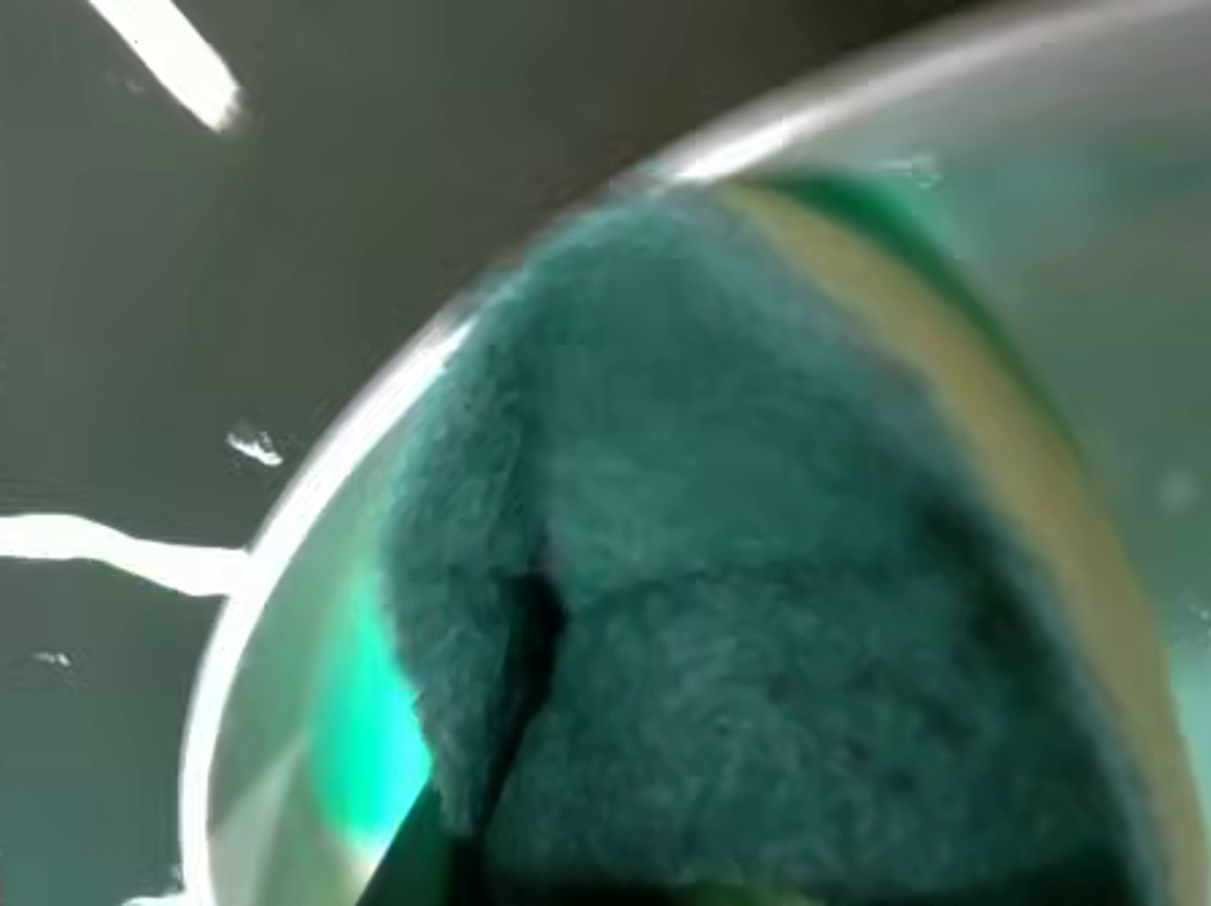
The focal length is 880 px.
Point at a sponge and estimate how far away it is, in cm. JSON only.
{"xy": [772, 624], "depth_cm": 6.6}
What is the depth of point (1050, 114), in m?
0.068
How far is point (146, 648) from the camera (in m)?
0.105
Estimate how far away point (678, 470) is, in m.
0.064
